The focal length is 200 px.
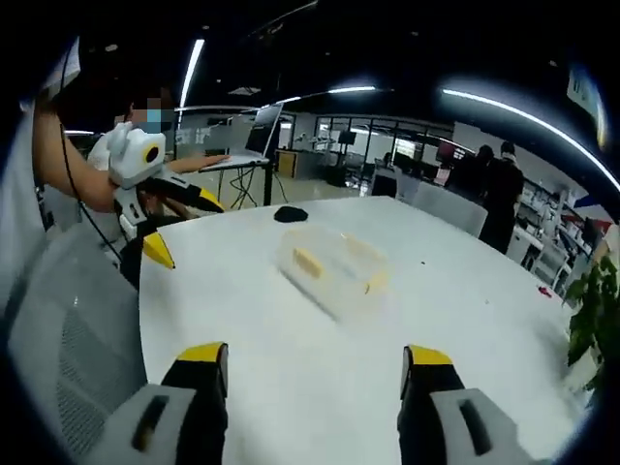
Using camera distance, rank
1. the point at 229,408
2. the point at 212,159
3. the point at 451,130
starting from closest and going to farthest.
the point at 229,408 < the point at 212,159 < the point at 451,130

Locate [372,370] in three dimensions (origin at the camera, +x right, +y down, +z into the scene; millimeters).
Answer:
(77, 155, 214)

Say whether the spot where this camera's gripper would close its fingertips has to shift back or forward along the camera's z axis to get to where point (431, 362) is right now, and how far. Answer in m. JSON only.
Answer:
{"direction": "back", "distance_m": 0.051}

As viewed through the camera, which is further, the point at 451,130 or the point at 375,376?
the point at 451,130

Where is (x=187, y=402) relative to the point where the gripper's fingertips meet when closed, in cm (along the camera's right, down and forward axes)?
(-5.5, 0.0, -8.1)

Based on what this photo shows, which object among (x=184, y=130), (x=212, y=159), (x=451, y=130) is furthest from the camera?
(x=184, y=130)

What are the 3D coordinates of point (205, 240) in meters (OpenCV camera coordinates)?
(-0.251, -0.016, 0.442)

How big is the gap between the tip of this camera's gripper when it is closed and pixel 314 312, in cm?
17.6

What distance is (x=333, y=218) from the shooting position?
0.662m

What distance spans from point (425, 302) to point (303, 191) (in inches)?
149.83

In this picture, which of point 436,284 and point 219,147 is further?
point 219,147

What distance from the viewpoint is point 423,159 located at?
4476mm

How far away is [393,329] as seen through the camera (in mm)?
277

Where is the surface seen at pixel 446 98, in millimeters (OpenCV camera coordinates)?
(2958, -3271, 2820)

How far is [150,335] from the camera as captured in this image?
19.8cm

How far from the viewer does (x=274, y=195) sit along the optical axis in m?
3.400

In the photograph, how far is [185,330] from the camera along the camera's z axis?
225mm

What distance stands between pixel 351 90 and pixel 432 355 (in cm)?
506.4

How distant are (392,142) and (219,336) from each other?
5895mm

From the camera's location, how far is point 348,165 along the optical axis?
202.29 inches

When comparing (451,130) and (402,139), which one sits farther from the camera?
(402,139)

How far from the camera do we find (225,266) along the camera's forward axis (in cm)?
36.6

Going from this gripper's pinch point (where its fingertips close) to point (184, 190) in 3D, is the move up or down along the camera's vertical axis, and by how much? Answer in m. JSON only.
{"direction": "up", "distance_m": 0.141}

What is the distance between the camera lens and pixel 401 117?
4.283 meters

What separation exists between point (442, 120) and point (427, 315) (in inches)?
219.73

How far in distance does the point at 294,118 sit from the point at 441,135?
163.96 inches

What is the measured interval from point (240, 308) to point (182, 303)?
9.8 centimetres
